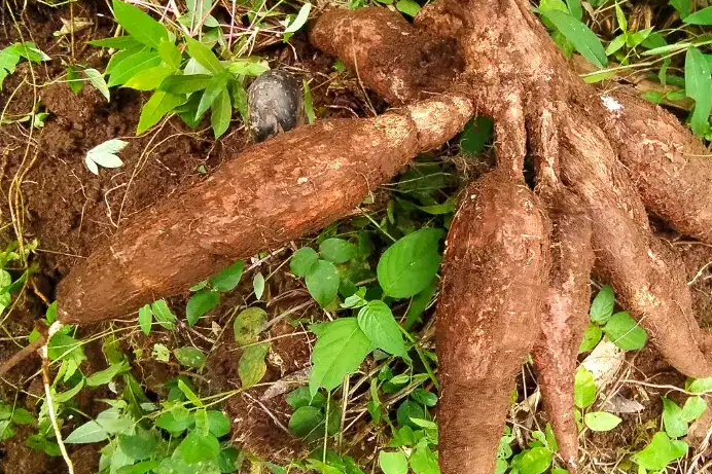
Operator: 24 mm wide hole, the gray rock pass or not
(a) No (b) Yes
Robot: a
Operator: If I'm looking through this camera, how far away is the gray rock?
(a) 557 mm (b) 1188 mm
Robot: a
